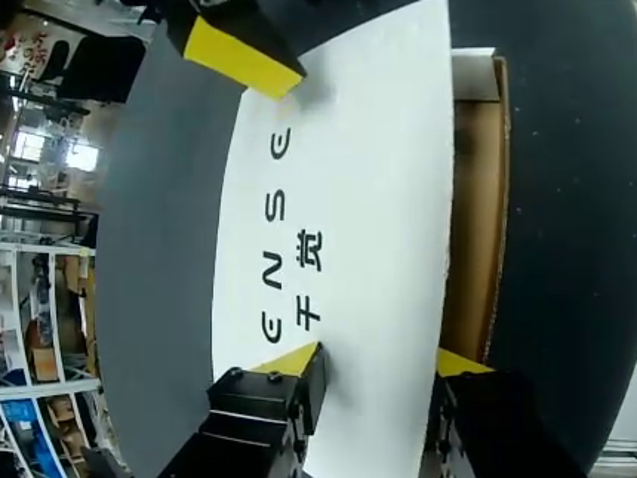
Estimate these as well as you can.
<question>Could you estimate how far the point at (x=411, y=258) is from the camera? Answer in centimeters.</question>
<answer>9.2 cm.</answer>
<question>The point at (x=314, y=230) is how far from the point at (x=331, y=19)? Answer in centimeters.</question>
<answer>18.4 cm.</answer>
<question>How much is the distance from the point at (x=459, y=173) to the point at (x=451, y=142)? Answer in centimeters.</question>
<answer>5.5 cm.</answer>
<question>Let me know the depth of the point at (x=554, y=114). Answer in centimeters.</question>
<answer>11.1 cm.</answer>
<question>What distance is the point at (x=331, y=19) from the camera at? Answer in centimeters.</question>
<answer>20.0 cm.</answer>
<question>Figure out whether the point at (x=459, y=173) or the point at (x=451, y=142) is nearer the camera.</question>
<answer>The point at (x=451, y=142).</answer>
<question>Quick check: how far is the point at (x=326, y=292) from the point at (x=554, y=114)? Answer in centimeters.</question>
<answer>13.7 cm.</answer>
